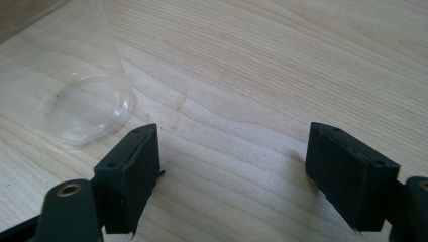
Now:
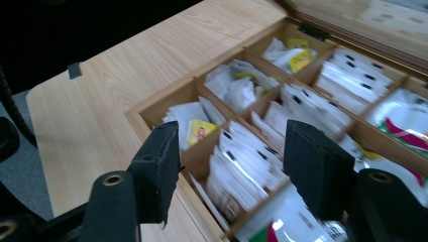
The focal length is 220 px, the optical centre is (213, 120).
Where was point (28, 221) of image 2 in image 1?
on the gripper
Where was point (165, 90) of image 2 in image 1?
out of view
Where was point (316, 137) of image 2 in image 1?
on the gripper
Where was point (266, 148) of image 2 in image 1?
out of view
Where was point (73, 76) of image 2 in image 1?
out of view
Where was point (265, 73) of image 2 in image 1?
out of view
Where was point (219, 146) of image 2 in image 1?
out of view
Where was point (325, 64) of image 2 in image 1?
out of view
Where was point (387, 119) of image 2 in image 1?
out of view
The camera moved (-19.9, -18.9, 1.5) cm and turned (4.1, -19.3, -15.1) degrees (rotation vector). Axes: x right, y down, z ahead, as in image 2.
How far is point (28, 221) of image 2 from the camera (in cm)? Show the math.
Same point in image 1: it moves with the camera, so can't triangulate
Estimated depth ≈ 5.3 cm
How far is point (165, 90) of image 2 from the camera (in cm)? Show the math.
Same point in image 1: out of view, so can't triangulate
Estimated depth ≈ 22.6 cm
